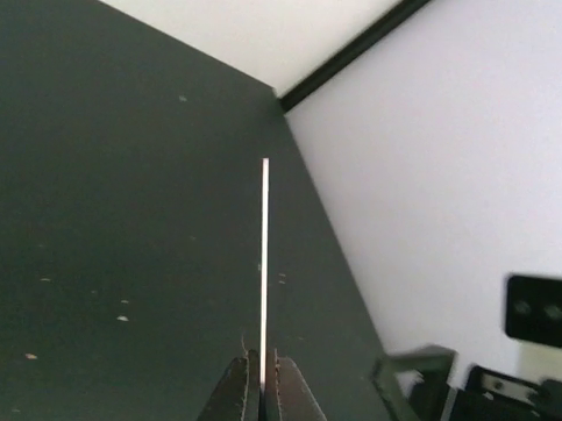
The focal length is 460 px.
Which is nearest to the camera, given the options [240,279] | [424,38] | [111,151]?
[111,151]

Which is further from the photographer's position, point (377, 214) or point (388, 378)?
point (377, 214)

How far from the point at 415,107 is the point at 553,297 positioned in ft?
2.158

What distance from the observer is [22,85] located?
1.525 feet

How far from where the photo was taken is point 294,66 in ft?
3.224

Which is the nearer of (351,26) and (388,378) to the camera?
(388,378)

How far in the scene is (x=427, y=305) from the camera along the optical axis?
2.715 feet

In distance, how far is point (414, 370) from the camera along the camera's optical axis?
262 mm

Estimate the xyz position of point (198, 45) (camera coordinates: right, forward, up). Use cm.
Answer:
(-15.1, 83.6, 30.1)

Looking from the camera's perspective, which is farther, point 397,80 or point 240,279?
point 397,80

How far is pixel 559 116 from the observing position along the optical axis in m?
0.740

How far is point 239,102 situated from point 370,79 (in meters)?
0.290

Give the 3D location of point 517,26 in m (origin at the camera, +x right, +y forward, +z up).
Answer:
(0.396, 0.789, 0.310)

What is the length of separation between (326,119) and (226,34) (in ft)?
0.910

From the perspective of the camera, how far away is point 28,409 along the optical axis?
1.053 ft

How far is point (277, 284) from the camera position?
0.637 m

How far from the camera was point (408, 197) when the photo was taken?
86.8 cm

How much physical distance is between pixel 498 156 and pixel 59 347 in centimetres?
72.0

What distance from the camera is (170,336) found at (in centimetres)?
45.3

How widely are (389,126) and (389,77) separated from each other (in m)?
0.098

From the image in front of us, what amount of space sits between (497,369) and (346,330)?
0.265 m

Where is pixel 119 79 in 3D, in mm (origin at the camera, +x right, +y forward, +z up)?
(-211, 591, 171)

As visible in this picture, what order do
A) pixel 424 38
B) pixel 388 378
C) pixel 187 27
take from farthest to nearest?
pixel 424 38 > pixel 187 27 > pixel 388 378
